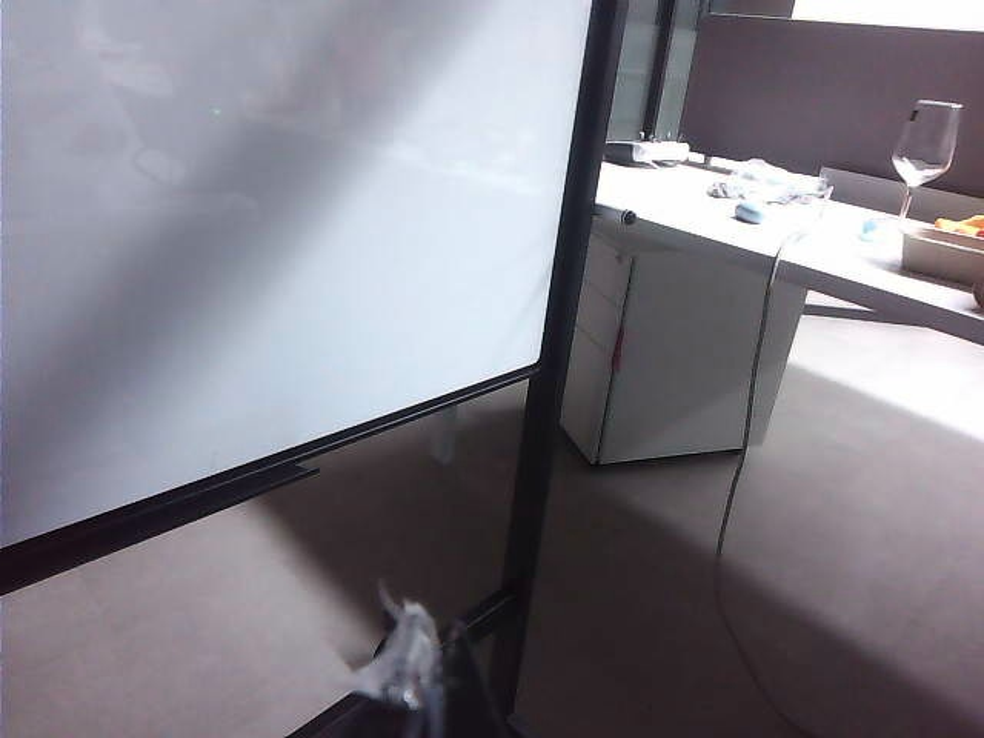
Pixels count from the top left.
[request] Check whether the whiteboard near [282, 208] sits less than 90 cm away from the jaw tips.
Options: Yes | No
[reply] Yes
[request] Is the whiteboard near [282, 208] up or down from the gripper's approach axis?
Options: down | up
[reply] down
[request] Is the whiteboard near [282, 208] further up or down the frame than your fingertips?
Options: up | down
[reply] up
